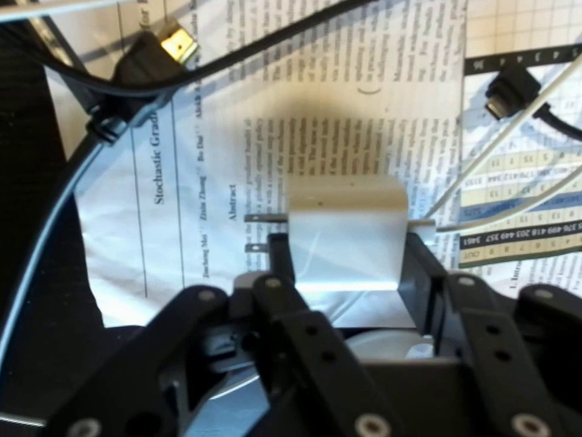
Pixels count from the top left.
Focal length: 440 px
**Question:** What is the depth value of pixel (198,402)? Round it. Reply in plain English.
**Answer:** Around 11 cm.

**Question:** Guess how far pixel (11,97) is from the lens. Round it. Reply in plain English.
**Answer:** Looks like 16 cm.

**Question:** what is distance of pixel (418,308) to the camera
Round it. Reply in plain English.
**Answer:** Somewhere near 15 cm.

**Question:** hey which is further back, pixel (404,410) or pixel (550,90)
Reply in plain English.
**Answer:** Pixel (550,90) sits farther back.

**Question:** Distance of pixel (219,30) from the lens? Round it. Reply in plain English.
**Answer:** Its depth is about 16 cm.

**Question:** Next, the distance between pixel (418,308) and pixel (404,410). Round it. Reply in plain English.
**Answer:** approx 7 cm

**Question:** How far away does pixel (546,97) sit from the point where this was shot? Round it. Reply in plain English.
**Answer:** 16 cm.

